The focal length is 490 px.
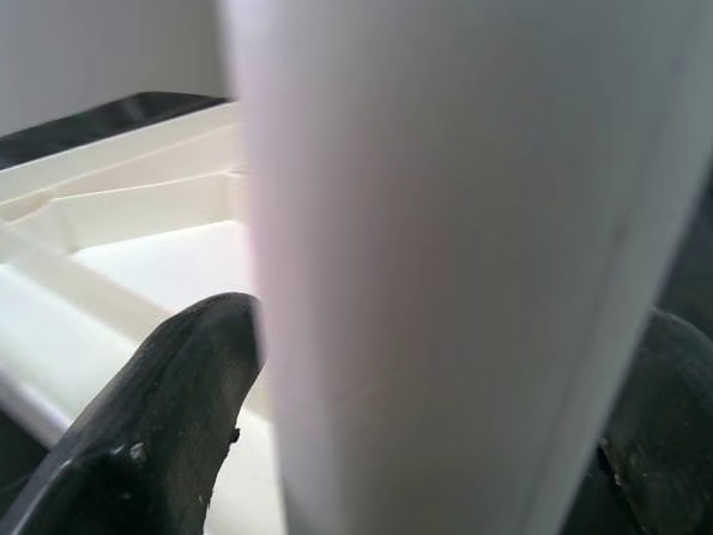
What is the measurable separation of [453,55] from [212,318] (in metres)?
0.05

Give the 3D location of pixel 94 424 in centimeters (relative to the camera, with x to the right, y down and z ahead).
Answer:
(-3.2, 1.9, 6.0)

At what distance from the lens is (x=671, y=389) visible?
0.07m

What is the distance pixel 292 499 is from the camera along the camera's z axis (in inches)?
2.96

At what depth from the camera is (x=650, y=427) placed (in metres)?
0.07

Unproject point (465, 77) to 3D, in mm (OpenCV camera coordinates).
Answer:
(13, -22, 56)

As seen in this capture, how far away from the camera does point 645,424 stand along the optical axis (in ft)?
0.23

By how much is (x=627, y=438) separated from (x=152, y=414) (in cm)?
6.7

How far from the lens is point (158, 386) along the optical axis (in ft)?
0.21

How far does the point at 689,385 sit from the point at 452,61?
0.05 meters

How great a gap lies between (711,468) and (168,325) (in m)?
0.08

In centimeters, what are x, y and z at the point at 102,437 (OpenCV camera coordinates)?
(-3.0, 2.0, 5.8)

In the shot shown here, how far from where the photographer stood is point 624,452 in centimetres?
7.2

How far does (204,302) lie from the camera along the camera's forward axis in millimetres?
85

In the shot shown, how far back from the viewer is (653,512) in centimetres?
6.8

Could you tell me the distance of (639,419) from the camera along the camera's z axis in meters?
0.07
